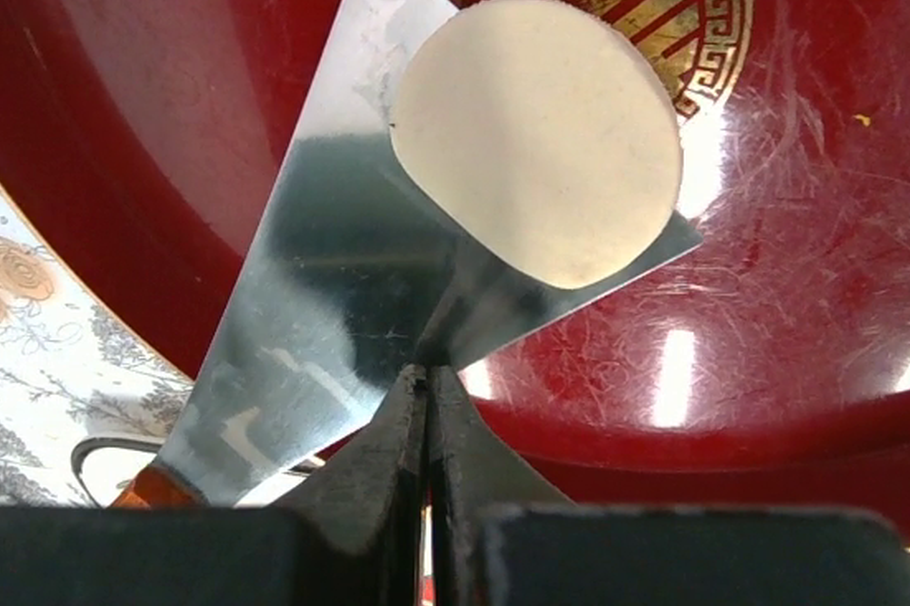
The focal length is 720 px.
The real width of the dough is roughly 44 millimetres.
